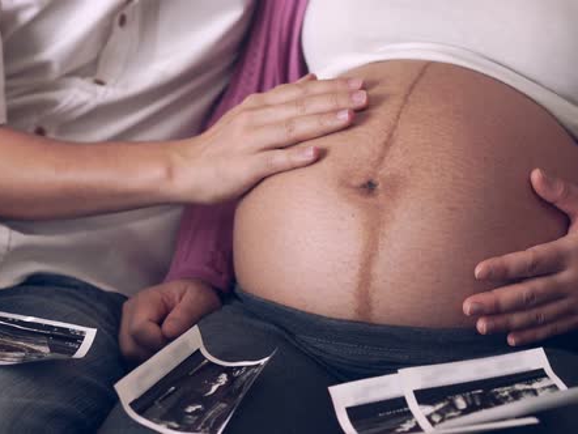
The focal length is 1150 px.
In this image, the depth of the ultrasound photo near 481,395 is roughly 76.8 cm.
